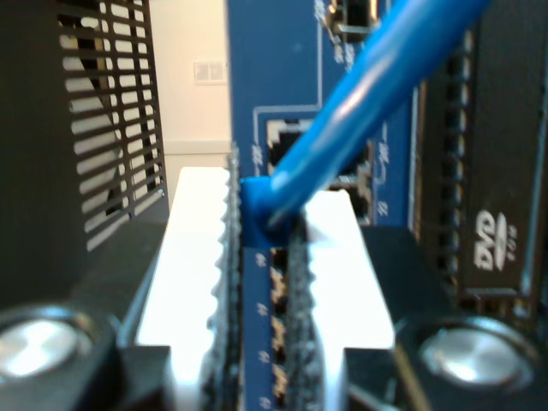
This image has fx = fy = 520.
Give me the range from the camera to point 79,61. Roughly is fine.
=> I'd estimate 382 mm.
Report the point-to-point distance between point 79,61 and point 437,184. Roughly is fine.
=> 332 mm or so.
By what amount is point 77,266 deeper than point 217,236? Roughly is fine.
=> Roughly 289 mm.
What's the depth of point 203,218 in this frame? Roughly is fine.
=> About 95 mm from the camera.
